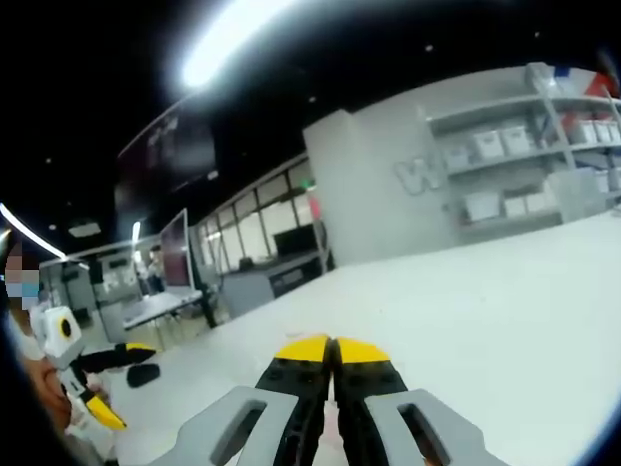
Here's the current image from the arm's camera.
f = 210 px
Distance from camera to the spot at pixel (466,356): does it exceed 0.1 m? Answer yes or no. yes
